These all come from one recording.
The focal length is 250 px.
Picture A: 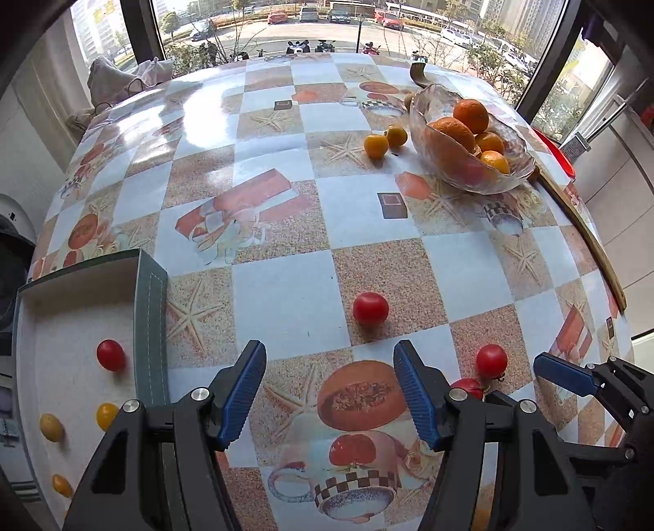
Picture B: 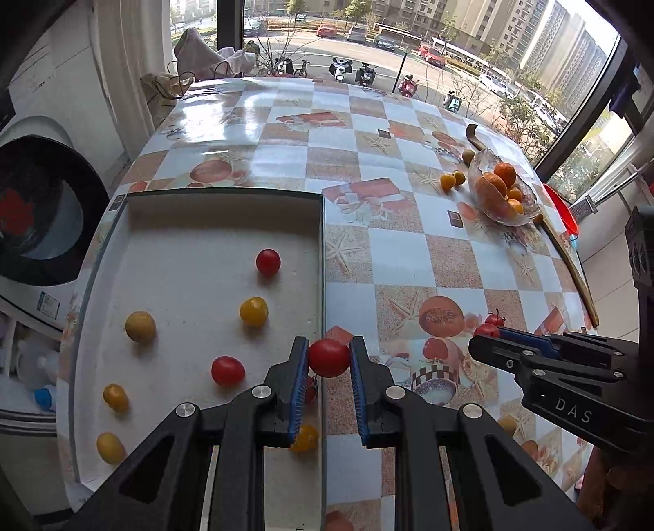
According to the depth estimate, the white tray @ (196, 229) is 0.218 m from the camera.
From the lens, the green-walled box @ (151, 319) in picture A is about 0.122 m away.
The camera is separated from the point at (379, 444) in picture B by 0.065 m.
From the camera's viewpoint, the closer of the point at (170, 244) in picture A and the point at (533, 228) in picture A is the point at (170, 244) in picture A.
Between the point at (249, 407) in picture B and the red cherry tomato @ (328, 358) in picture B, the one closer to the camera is the point at (249, 407) in picture B.
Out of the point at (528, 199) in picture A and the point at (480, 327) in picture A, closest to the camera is the point at (480, 327) in picture A.
